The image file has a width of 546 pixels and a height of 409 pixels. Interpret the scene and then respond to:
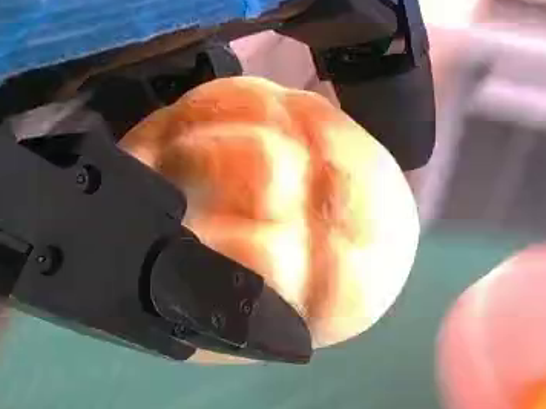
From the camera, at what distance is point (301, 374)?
374 mm

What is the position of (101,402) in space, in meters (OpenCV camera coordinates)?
(-0.093, 0.108, 0.341)

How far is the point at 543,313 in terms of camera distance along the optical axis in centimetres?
33.3

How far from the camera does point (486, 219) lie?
120.6 centimetres

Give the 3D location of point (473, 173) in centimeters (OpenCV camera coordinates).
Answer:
(39.2, -6.0, 114.9)

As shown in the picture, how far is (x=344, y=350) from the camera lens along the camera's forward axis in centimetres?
39.5

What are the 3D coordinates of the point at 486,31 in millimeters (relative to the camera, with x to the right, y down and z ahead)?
(337, -273, 910)

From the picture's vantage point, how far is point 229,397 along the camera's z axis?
1.160ft

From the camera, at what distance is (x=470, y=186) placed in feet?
3.819

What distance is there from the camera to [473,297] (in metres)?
0.308

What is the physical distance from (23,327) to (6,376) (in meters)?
0.038

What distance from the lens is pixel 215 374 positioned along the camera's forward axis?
36.6cm

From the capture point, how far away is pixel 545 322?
0.332m
